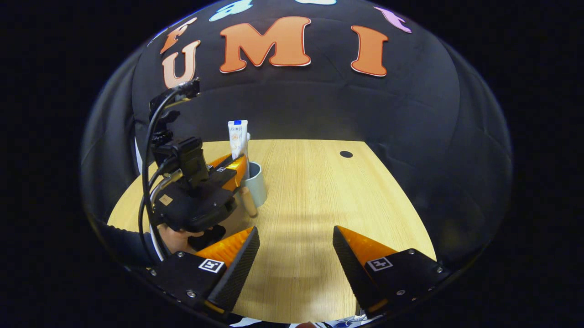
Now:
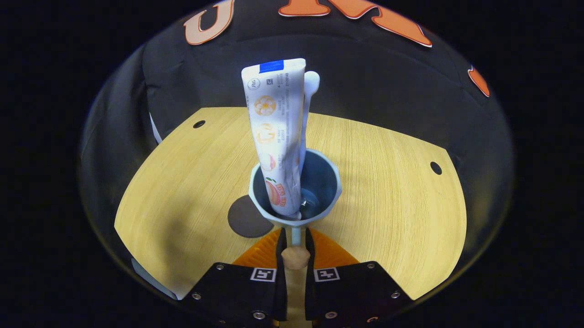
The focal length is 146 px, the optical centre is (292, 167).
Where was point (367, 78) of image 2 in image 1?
[281, 110]
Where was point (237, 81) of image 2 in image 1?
[202, 123]
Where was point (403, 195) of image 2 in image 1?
[308, 172]
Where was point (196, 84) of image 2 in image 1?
[171, 124]
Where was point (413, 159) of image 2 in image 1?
[321, 152]
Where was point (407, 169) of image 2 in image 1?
[312, 159]
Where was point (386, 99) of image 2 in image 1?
[298, 121]
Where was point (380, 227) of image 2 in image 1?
[291, 188]
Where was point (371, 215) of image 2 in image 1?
[284, 184]
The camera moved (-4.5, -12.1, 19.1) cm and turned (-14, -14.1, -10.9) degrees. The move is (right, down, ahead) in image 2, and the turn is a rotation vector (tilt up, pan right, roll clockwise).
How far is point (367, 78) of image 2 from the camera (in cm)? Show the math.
In image 1: (281, 110)
Lens distortion: too large to triangulate
Depth: about 26.5 cm
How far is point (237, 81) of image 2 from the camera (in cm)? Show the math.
In image 1: (202, 123)
Lens distortion: too large to triangulate
Depth: about 39.1 cm
